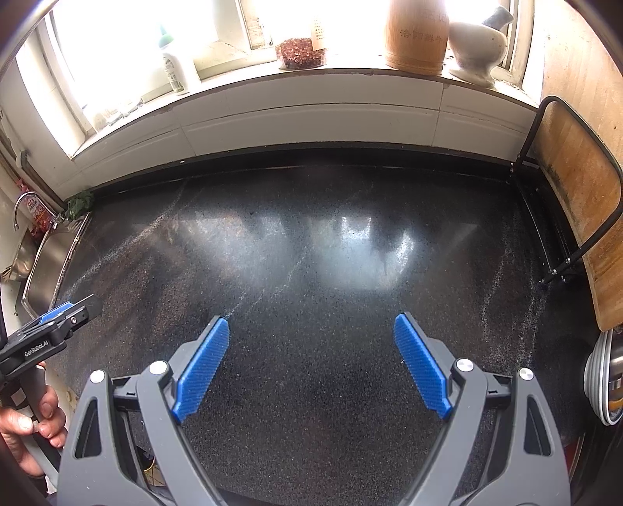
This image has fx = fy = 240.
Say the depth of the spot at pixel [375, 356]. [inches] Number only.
9.7
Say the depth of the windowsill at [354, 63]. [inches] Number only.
10.3
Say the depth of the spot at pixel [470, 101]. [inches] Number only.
9.9
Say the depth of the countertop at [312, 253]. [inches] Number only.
12.6
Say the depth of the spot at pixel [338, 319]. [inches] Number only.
10.7
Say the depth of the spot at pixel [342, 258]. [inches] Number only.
12.3
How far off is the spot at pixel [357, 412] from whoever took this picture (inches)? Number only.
8.5
